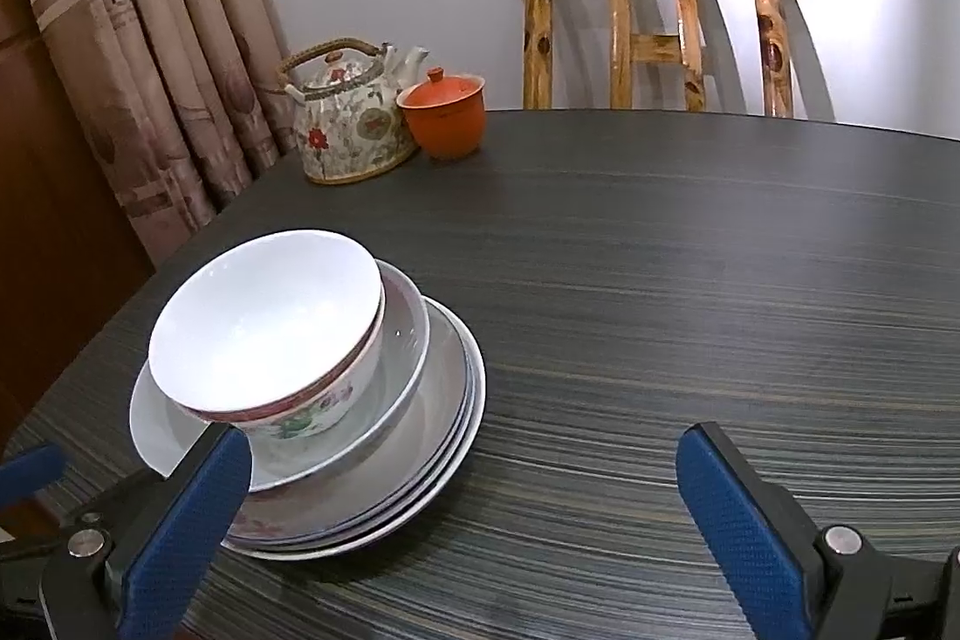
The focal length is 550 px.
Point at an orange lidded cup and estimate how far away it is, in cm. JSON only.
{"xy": [445, 115], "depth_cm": 48.8}
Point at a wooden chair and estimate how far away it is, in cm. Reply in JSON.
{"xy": [657, 52], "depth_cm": 61.1}
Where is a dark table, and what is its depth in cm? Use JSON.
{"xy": [729, 294], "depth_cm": 31.5}
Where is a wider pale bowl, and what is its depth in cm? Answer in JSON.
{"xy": [406, 347], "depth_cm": 22.6}
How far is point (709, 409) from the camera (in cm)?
25.6
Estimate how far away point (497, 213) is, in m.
0.438
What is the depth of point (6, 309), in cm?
70.4
